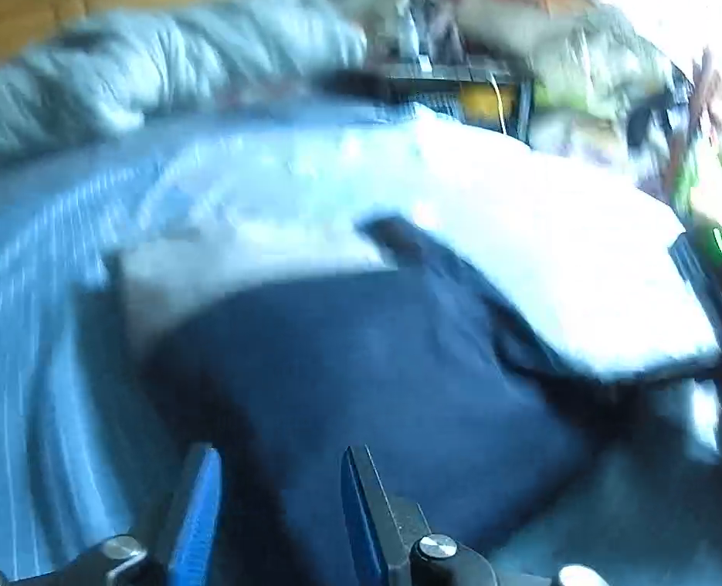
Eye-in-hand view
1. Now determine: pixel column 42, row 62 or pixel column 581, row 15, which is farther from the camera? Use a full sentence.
Of pixel column 42, row 62 and pixel column 581, row 15, the more distant from the viewpoint is pixel column 581, row 15.
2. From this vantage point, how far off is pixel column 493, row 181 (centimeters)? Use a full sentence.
Along the camera's viewing axis, pixel column 493, row 181 is 59.5 cm out.
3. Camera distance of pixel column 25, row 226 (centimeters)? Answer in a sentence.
The distance between the camera and pixel column 25, row 226 comes out to 49.7 cm.
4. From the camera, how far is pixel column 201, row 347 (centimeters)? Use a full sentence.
From where the picture was taken, pixel column 201, row 347 is about 25.0 cm away.
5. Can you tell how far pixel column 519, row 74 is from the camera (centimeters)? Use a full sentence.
Along the camera's viewing axis, pixel column 519, row 74 is 146.1 cm out.
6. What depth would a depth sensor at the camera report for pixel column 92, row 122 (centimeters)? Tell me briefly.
The scene depth at pixel column 92, row 122 is 87.9 cm.
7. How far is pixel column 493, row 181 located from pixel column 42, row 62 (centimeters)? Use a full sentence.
The segment joining pixel column 493, row 181 and pixel column 42, row 62 has a length of 102.6 cm.
